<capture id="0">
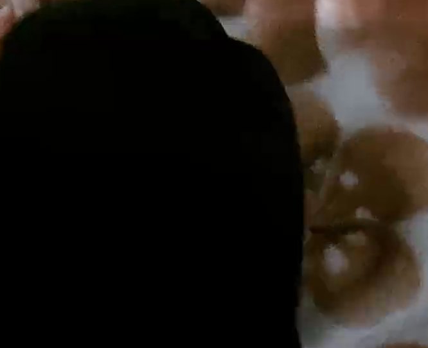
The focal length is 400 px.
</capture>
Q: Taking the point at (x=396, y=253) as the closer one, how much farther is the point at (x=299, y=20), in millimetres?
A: 33
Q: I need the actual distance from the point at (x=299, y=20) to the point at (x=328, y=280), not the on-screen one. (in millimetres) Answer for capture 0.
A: 90
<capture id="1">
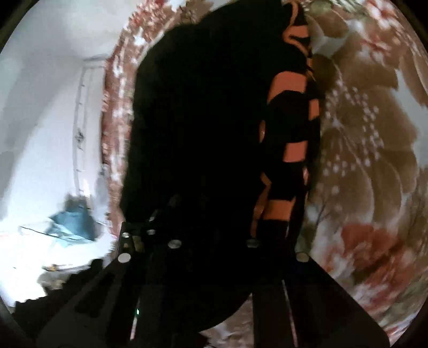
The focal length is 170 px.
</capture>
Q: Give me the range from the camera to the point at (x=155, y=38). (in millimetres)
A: 371
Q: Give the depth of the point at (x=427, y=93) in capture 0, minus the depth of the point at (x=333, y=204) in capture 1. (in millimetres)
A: -24
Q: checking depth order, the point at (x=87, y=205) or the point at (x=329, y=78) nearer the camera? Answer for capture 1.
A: point at (x=329, y=78)
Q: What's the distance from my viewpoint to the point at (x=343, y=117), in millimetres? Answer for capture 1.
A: 118
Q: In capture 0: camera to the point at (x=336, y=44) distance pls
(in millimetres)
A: 123
